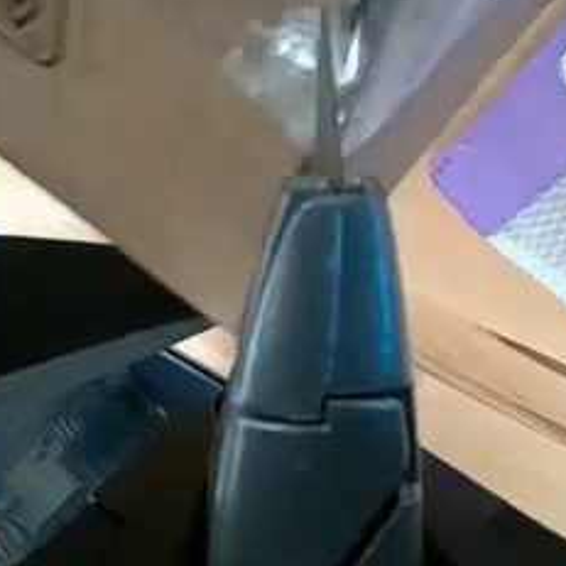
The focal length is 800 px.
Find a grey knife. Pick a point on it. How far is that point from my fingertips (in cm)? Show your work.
Where the fingertips would meet: at (279, 437), depth ≈ 10.9 cm
Grey knife: at (324, 329), depth ≈ 6.5 cm
Forward = object depth − fingertip depth = 6.5 − 10.9 = -4.4 cm
Right of the fingertips ≈ -0.1 cm
Down from the fingertips ≈ -1.6 cm
Total distance = √(forward² + right² + down²) = √((-4.4)² + (-0.1)² + (-1.6)²) = 4.7 cm
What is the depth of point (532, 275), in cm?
24.9
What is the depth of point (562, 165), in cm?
21.5
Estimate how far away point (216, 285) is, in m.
0.119
